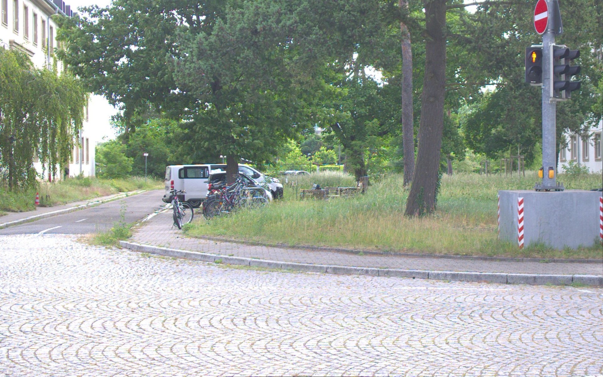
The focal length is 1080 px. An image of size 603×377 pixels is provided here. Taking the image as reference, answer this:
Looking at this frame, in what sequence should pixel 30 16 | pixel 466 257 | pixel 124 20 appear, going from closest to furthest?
1. pixel 466 257
2. pixel 124 20
3. pixel 30 16

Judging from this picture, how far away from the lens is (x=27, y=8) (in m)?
60.1

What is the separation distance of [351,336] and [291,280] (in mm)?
5476

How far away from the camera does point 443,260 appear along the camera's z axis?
17.6 m

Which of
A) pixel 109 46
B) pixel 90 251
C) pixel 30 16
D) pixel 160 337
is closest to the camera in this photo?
pixel 160 337

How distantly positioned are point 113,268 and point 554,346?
9.38 m

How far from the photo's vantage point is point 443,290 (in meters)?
13.6

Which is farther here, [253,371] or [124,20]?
[124,20]

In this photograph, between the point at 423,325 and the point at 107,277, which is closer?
the point at 423,325

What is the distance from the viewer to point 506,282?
15363mm

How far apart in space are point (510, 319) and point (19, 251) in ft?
41.4

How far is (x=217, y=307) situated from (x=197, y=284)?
276 centimetres

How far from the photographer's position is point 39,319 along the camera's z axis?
35.7 ft

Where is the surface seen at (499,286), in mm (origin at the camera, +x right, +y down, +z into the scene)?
(2802, 1413, 15097)

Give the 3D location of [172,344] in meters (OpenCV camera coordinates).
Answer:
(-1.09, 1.37, 9.28)

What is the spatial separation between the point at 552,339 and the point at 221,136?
28.7 metres

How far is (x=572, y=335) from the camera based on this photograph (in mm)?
9752

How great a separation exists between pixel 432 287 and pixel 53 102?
3496cm

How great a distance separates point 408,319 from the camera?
10797 mm

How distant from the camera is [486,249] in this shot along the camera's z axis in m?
17.5

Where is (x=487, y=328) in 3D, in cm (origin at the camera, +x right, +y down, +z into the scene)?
(176, 134, 1010)

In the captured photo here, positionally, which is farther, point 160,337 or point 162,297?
point 162,297

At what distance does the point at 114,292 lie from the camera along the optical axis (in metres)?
13.4
